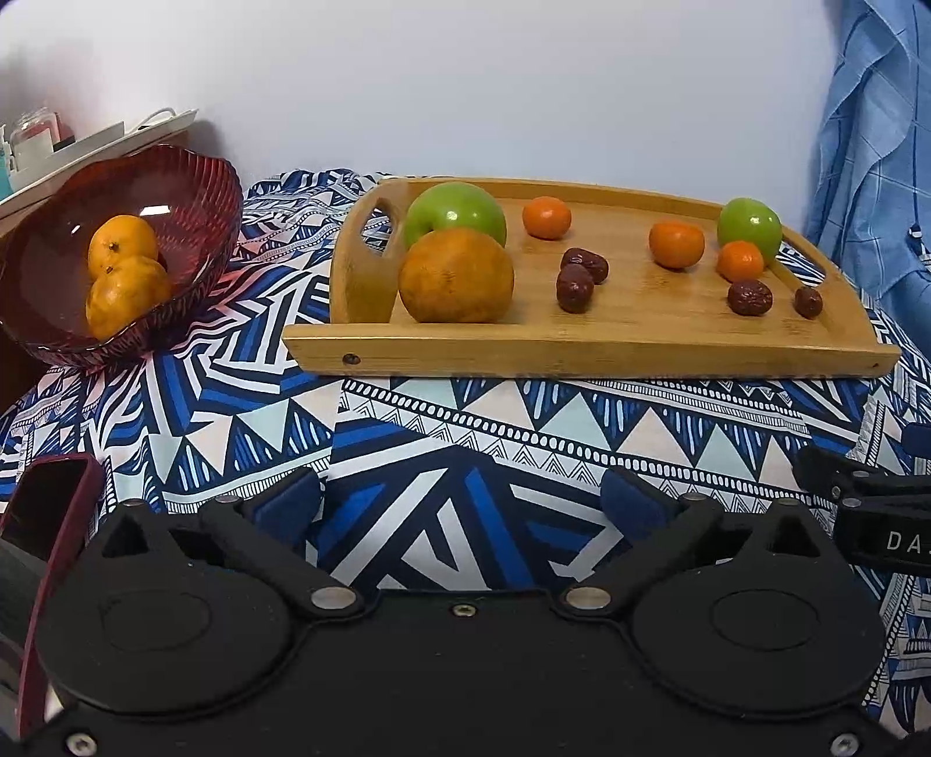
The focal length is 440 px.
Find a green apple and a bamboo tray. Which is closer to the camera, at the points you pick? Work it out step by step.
Green apple: pixel (457, 213), depth ~ 21.2 cm
Bamboo tray: pixel (582, 356), depth ~ 18.3 cm
Comparison: 18.3 < 21.2
Closer to the camera: bamboo tray
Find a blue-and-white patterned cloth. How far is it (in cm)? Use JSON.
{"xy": [443, 443], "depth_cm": 17.0}
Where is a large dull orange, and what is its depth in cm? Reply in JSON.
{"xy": [457, 277], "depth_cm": 17.1}
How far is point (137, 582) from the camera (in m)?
0.051
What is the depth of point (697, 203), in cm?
36.8
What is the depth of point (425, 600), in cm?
6.1
